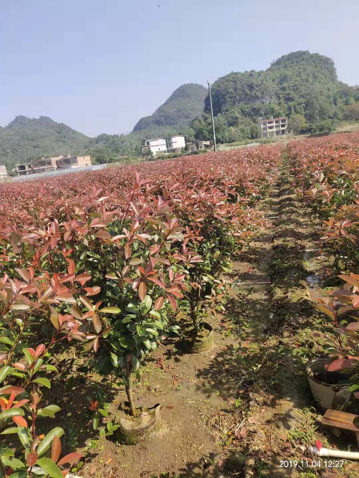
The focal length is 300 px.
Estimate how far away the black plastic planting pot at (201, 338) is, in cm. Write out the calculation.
Opposite edges: (203, 322), (203, 352)
Actual span ≈ 30.9 cm
Span in the image = 352 − 322 = 30 px
Distance = focal length × actual span / span in the image = 300 × 30.9 / 30 = 309.0 cm
